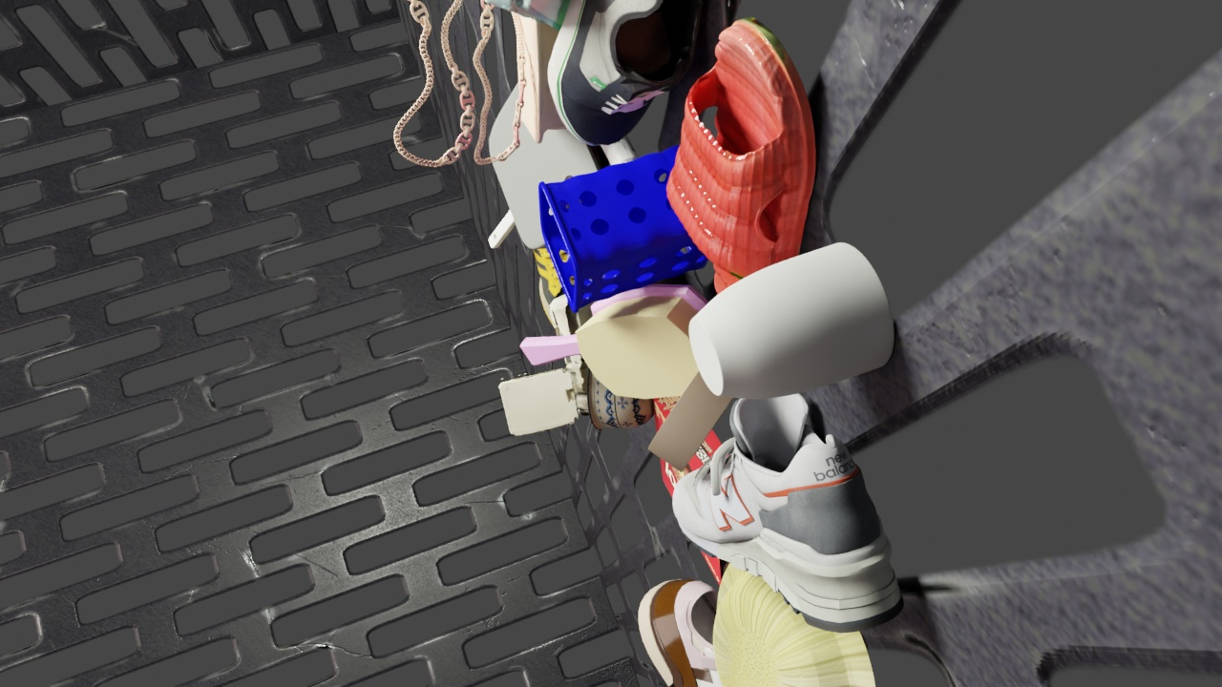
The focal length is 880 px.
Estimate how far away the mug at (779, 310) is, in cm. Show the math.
Endpoints: (694, 360), (886, 296)
Actual size ≈ 11.2 cm
Size in pixels = sqrt((886 - 694)^2 + (360 - 296)^2) = 202 px
Distance from the camera = focal length * actual size / size in pixels = 880 * 11.2 / 202 = 48.8 cm
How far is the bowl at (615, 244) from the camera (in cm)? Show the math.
Endpoints: (549, 252), (675, 214)
Actual size ≈ 12.1 cm
Size in pixels = sqrt((675 - 549)^2 + (252 - 214)^2) = 132 px
Distance from the camera = focal length * actual size / size in pixels = 880 * 12.1 / 132 = 80.7 cm
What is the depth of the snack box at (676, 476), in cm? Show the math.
Endpoints: (657, 398), (718, 582)
Actual size ≈ 19.5 cm
Size in pixels = sqrt((718 - 657)^2 + (582 - 398)^2) = 194 px
Distance from the camera = focal length * actual size / size in pixels = 880 * 19.5 / 194 = 88.5 cm
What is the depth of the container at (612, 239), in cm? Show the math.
Endpoints: (547, 252), (678, 217)
Actual size ≈ 10.3 cm
Size in pixels = sqrt((678 - 547)^2 + (252 - 217)^2) = 136 px
Distance from the camera = focal length * actual size / size in pixels = 880 * 10.3 / 136 = 66.6 cm
